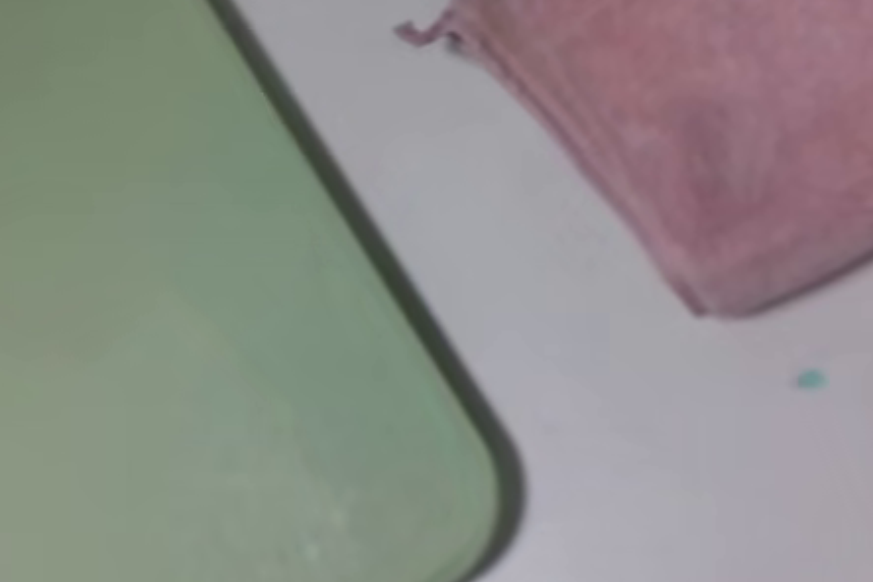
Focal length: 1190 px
left or right from the gripper to the towel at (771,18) - Right.
forward reach from fingertips to the towel - 29.0 cm.
